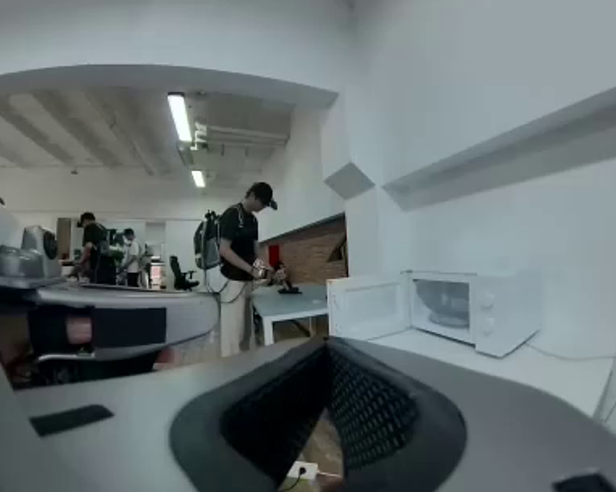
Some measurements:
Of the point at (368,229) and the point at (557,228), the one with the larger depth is the point at (368,229).
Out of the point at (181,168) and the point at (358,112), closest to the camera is the point at (358,112).
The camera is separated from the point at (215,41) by 1.13 meters.
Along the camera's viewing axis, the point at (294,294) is 2.17 meters out.
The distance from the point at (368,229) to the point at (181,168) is 5.26 meters.
